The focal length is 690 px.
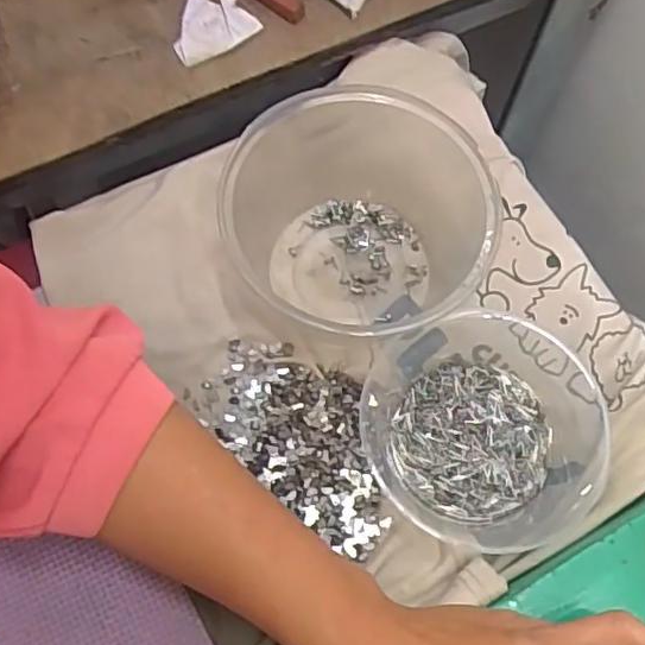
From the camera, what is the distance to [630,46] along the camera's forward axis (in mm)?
553

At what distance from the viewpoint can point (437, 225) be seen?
1.399 ft

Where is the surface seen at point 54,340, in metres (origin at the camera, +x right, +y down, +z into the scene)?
(-0.116, 0.008, 0.300)

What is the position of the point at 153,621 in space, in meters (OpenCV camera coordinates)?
(-0.087, 0.154, 0.353)

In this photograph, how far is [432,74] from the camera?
1.566 ft

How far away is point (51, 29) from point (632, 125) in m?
0.484

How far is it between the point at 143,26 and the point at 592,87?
0.381 metres

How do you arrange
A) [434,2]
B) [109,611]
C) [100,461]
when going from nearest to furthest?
[100,461] < [109,611] < [434,2]

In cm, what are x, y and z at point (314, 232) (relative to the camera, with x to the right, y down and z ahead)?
(-0.5, -5.7, 43.3)

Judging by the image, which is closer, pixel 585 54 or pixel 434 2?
pixel 434 2

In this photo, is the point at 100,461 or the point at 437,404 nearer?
the point at 100,461

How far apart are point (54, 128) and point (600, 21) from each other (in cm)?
41.3

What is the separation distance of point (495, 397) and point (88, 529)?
0.221 meters

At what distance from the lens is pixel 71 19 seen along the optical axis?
0.445 metres

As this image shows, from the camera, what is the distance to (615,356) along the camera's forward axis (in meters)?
0.399

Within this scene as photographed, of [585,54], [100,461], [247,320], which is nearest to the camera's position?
[100,461]

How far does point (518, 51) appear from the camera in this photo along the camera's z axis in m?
0.566

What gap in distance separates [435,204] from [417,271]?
4.3cm

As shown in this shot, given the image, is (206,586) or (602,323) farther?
(602,323)

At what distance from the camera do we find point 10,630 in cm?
35.4

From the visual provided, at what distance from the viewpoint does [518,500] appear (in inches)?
14.25

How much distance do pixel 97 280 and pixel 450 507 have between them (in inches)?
9.44

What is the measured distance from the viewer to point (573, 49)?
56.1 centimetres
